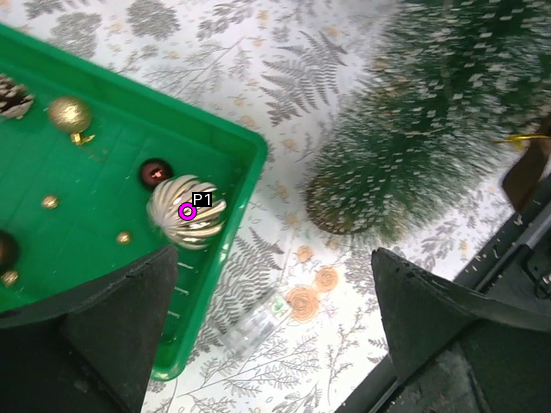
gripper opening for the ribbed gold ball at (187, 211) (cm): 7
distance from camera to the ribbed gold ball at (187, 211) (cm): 30
